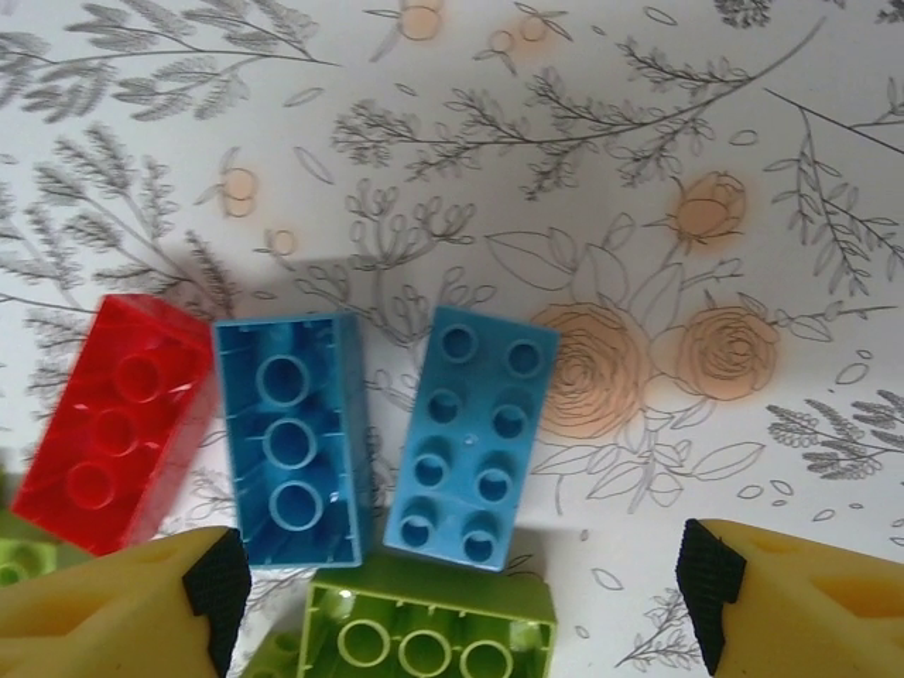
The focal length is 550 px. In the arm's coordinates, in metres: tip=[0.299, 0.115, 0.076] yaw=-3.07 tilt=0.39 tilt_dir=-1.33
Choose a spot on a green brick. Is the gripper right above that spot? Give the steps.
Green brick: pixel (424, 629)
Where the gripper would land: (473, 472)
Error right in the picture ≈ -0.013 m
Error up in the picture ≈ -0.041 m
Picture right, in the arm's axes = (cos(yaw), sin(yaw)) = (cos(-3.07), sin(-3.07)) = (-0.997, -0.072)
Picture up, in the arm's axes = (-sin(yaw), cos(yaw)) = (0.072, -0.997)
Move = error right · picture right + error up · picture up = -0.013 · (-0.997, -0.072) + (-0.041) · (0.072, -0.997) = (0.010, 0.042) m
Target = tip + move = (0.299, 0.115) + (0.010, 0.042) = (0.309, 0.157) m
Length of the move = √(0.010² + 0.042²) = 0.043 m
Lined up (within 0.02 m)? 0.043 ≥ 0.02, so no
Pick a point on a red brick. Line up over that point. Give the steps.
Red brick: pixel (120, 421)
Where the gripper would land: (473, 472)
Error right in the picture ≈ -0.093 m
Error up in the picture ≈ 0.013 m
Picture right, in the arm's axes = (cos(yaw), sin(yaw)) = (cos(-3.07), sin(-3.07)) = (-0.997, -0.072)
Picture up, in the arm's axes = (-sin(yaw), cos(yaw)) = (0.072, -0.997)
Move = error right · picture right + error up · picture up = -0.093 · (-0.997, -0.072) + 0.013 · (0.072, -0.997) = (0.094, -0.006) m
Target = tip + move = (0.299, 0.115) + (0.094, -0.006) = (0.393, 0.109) m
Length of the move = √(0.094² + (-0.006)²) = 0.094 m
Lined up to begin with (within 0.02 m)? 0.094 ≥ 0.02, so no
